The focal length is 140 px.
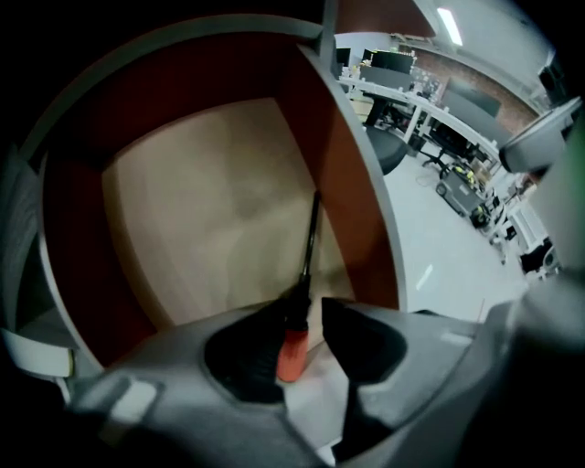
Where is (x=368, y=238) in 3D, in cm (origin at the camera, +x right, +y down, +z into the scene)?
(4.9, 0.4, 8.9)

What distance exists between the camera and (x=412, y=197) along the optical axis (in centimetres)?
94.4

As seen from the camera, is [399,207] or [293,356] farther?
[399,207]

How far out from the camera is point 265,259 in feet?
0.33

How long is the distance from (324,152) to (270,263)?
0.09 m

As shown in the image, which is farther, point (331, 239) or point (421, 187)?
point (421, 187)

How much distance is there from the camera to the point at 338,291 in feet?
0.40

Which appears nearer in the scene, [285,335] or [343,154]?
[343,154]

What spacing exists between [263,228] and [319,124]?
82 millimetres

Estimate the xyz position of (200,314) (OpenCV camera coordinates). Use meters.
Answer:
(-0.073, 0.063, 0.083)

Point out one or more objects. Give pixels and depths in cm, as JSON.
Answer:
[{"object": "wood-bottomed drawer", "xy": [184, 220], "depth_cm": 7.9}]

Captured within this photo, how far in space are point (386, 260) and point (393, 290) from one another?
0.03 meters

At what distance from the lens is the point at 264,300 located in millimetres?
100

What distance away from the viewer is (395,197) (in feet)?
3.03

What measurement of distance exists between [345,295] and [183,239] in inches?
5.77

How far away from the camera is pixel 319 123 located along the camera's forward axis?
0.08 meters

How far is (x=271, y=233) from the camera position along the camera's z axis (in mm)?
101

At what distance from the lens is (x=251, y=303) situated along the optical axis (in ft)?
0.32
